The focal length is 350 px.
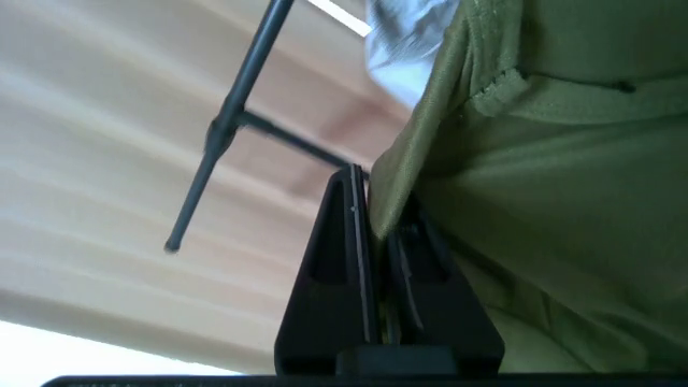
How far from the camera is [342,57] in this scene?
0.660m

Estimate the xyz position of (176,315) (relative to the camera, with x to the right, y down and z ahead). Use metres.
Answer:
(-0.522, 0.384, 1.118)

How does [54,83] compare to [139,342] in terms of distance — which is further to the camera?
[139,342]

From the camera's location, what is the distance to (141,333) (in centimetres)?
115.0

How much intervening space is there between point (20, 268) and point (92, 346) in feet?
0.968

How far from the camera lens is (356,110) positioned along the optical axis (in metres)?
0.735

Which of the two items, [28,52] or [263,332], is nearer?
[28,52]

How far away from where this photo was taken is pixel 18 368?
916 millimetres

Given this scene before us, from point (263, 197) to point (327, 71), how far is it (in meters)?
0.348

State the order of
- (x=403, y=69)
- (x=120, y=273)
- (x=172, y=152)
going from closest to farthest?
(x=403, y=69), (x=172, y=152), (x=120, y=273)

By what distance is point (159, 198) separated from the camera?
0.834 meters

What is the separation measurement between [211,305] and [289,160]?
24.22 inches

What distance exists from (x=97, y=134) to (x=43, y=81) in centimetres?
12.5

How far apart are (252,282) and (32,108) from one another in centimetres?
67.5

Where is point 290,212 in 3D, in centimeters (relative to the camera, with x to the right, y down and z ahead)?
(-12.6, 4.3, 90.5)

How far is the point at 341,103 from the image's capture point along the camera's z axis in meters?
0.722

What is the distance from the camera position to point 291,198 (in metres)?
0.875

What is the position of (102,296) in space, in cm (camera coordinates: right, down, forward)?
(-69.6, 29.5, 102.2)

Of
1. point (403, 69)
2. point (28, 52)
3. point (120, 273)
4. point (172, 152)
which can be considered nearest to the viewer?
point (403, 69)

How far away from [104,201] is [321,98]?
0.573 m

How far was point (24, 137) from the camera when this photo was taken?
69.3 cm

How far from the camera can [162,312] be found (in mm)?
1099

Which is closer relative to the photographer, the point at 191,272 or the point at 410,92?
the point at 410,92
